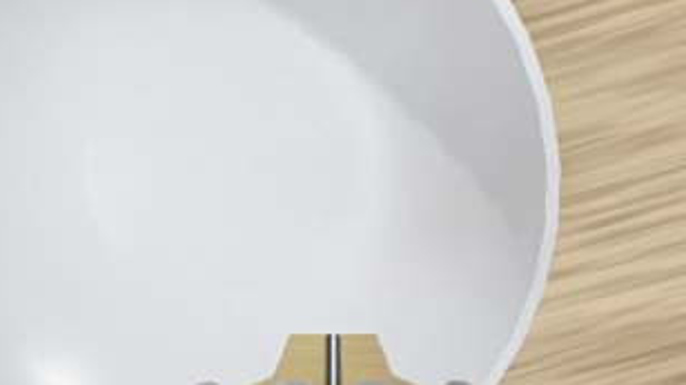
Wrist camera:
Compared with the jaws, the bowl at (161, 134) is off to the left.
Measured against the claw, the point at (580, 270) lies right.
For the fingers to point right at the bowl, the wrist-cam view says move up.
